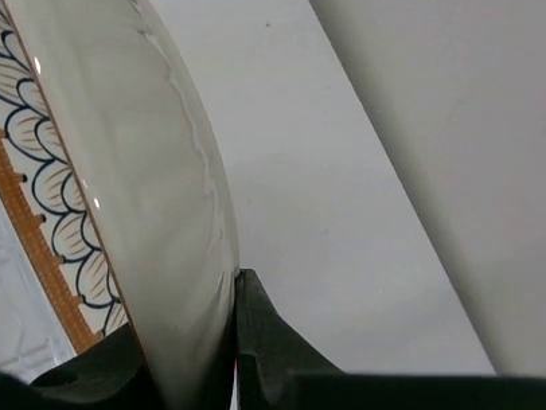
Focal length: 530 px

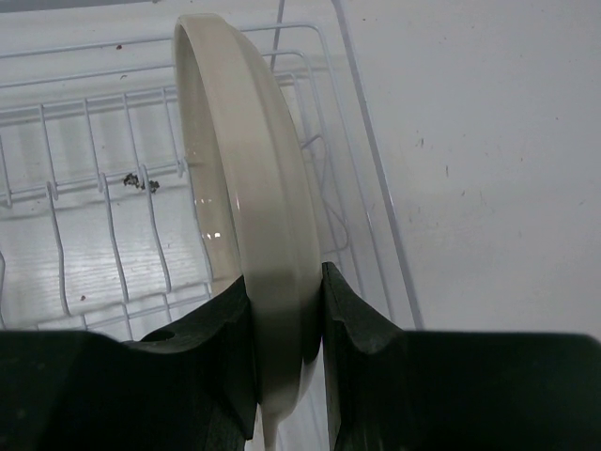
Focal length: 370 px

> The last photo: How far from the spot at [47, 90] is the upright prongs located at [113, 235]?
Around 0.132 m, point to point.
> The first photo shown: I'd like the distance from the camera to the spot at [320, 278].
Looks like 0.533 m.
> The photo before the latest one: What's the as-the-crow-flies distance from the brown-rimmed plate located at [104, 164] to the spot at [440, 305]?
Somewhere around 0.526 m.
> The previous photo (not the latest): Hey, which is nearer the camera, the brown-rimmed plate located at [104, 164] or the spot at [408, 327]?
The brown-rimmed plate located at [104, 164] is in front.
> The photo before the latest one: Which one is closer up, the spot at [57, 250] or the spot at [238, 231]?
The nearer one is the spot at [57, 250].
